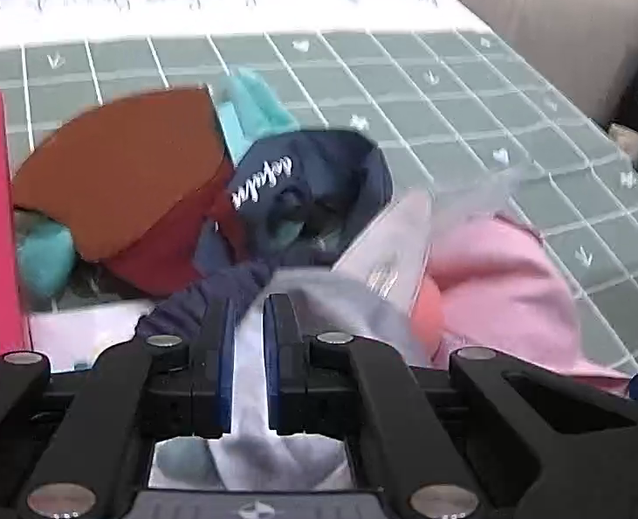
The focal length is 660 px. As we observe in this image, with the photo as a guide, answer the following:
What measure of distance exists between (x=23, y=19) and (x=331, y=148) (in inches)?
10.68

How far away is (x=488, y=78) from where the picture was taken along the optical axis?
505mm

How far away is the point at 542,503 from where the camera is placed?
0.200 feet

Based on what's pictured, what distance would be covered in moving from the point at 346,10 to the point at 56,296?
0.387 m

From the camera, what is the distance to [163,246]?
27.1 centimetres

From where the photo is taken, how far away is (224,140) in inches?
12.57

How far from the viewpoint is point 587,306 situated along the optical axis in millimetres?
352

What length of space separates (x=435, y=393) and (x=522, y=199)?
0.335 m

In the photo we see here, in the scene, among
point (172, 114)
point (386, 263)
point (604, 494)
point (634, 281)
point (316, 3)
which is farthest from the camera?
point (316, 3)

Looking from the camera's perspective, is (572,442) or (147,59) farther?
(147,59)

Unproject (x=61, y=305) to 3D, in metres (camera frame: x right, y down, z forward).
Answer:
(-0.109, 0.022, 0.264)

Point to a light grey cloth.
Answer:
(253, 412)

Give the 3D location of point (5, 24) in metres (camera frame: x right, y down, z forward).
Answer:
(-0.231, -0.169, 0.417)

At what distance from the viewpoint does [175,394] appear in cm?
9.3

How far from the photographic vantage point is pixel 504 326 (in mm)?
275

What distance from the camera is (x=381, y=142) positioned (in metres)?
0.413

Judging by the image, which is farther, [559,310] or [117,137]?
[117,137]

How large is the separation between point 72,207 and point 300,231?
105 mm
